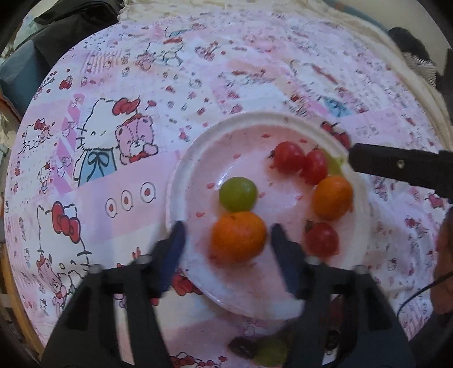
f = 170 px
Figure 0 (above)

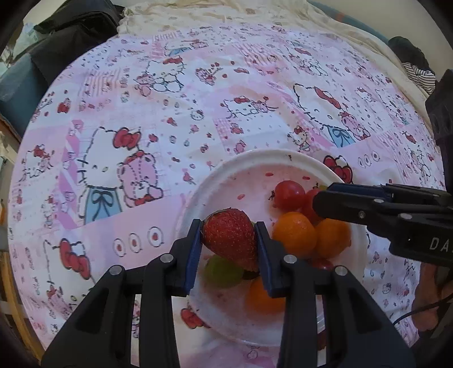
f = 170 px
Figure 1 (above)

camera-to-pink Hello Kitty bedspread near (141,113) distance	20.7 centimeters
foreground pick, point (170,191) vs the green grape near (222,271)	the green grape near (222,271)
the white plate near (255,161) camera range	18.1 centimeters
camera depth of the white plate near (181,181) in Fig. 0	14.3 centimeters
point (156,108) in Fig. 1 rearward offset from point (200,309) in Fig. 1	10.3 centimeters
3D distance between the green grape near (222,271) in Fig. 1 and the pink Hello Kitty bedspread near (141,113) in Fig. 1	21.7 centimeters
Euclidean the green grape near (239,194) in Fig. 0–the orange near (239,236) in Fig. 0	4.6 centimeters
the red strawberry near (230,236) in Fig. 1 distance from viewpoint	10.1 centimeters
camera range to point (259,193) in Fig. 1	18.4 centimeters
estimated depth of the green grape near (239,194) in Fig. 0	14.1 centimeters
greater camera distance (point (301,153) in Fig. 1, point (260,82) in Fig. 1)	point (260,82) in Fig. 1
